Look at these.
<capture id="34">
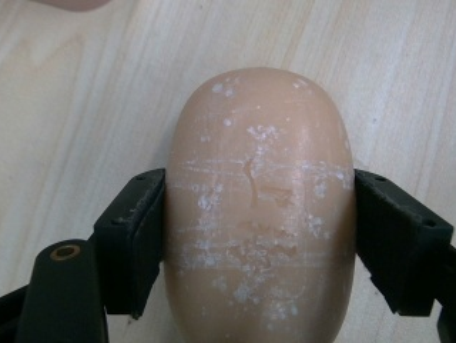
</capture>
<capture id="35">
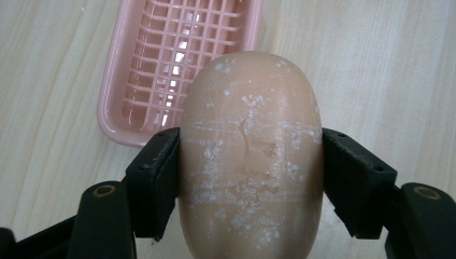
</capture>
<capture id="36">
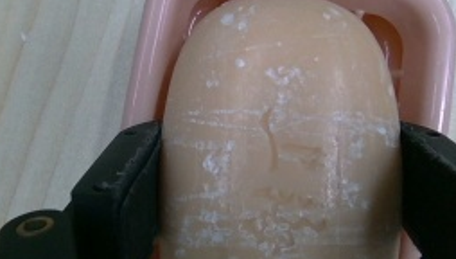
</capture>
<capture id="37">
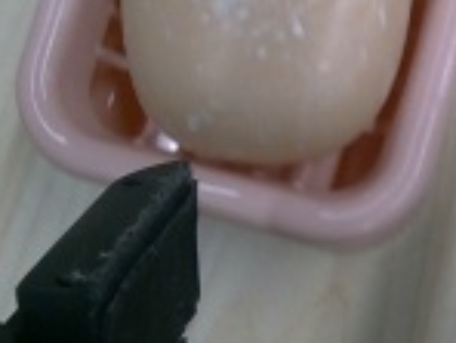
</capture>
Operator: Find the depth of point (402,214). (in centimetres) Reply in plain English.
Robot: The photo places point (402,214) at a depth of 12.2 centimetres.
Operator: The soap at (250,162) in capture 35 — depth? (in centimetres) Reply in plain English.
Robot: The soap at (250,162) in capture 35 has a depth from the camera of 7.4 centimetres.
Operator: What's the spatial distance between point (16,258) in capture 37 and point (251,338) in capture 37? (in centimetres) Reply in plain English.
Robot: Taking depth into account, point (16,258) in capture 37 and point (251,338) in capture 37 are 6.0 centimetres apart.
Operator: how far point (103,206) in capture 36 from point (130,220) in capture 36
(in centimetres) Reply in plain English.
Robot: Measured in 3D, the distance from point (103,206) in capture 36 to point (130,220) in capture 36 is 0.7 centimetres.
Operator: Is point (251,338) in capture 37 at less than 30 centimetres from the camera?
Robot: yes
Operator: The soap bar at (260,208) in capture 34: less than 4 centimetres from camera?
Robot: no
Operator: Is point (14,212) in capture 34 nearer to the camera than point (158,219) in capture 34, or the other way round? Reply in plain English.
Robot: Weighing point (158,219) in capture 34 against point (14,212) in capture 34 for camera distance, the nearer is point (158,219) in capture 34.
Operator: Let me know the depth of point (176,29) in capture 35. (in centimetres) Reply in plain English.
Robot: The range from the camera to point (176,29) in capture 35 is 16.3 centimetres.
